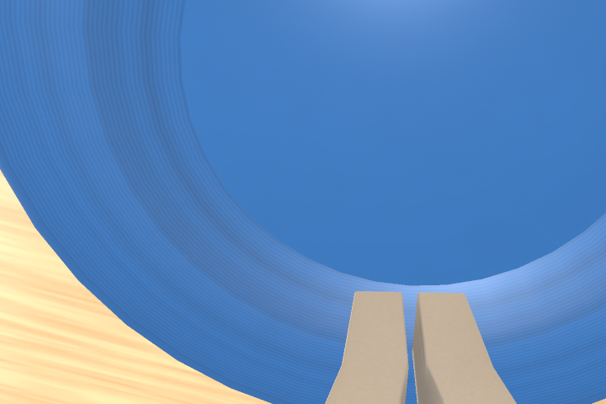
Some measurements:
Query: Tell me whether the spot at (307, 384) is left or right of the end effector.
Result: left
Query: Measure the sideways offset of the plate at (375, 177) from the jaws.
Result: left: 0.5 cm
Query: Do I correct left or right to get aligned with the spot at (518, 100)?
Result: right
